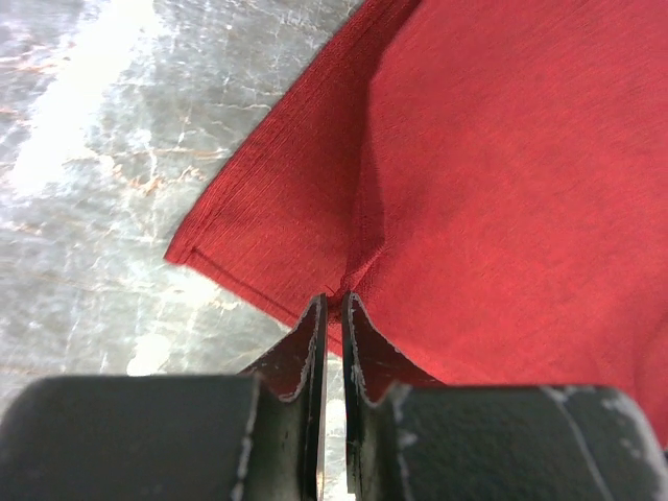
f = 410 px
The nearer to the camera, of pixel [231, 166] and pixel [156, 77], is pixel [156, 77].
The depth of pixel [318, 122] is 8 inches.
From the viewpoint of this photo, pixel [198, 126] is 7 inches away.
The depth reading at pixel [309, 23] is 7 inches.
